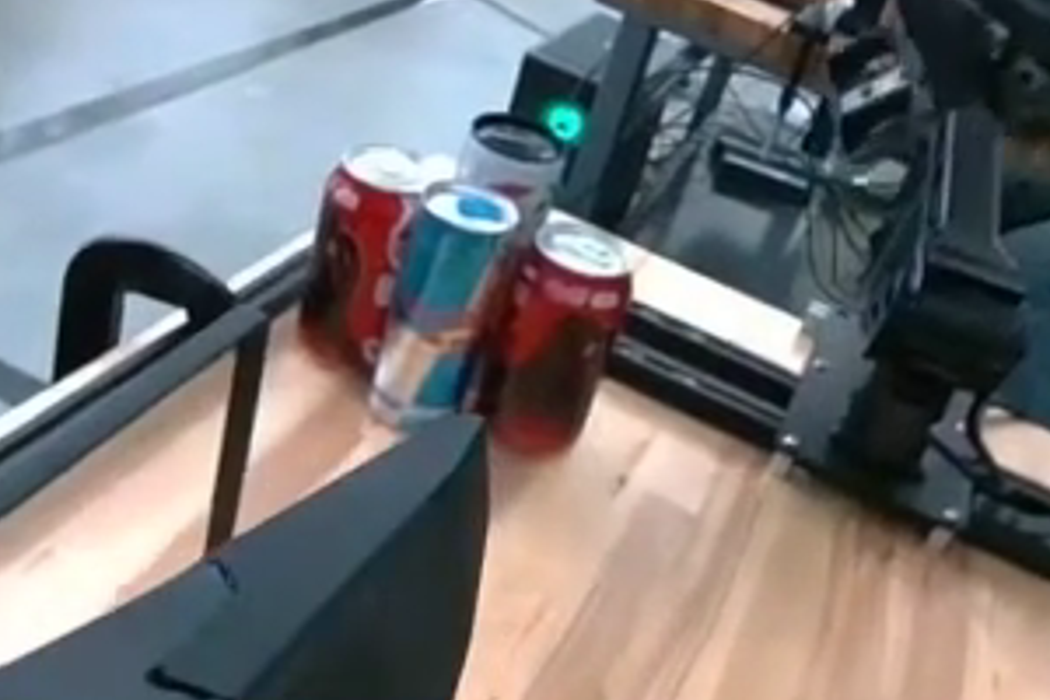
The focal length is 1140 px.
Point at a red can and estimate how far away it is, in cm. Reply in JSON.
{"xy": [561, 316], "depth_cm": 60.8}
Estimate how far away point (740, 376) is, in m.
0.78
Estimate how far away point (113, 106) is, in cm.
271.2
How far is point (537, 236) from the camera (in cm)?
62.2
